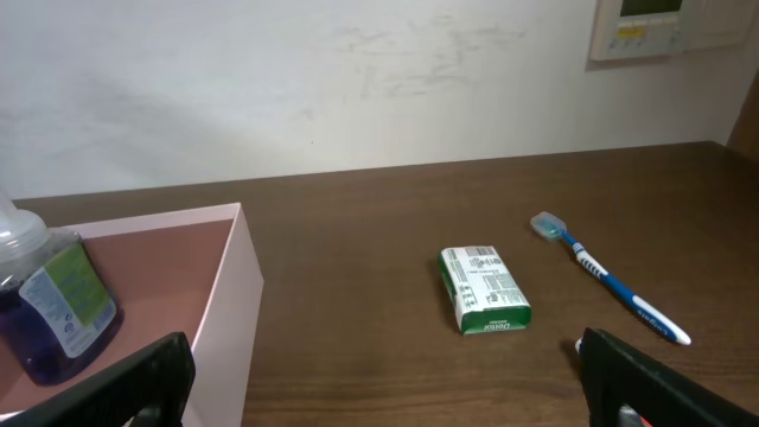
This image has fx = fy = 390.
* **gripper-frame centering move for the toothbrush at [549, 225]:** right: 19 cm; down: 12 cm
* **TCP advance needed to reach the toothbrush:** 31 cm
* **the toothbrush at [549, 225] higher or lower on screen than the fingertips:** higher
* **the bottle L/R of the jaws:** left
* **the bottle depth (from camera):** 29 cm
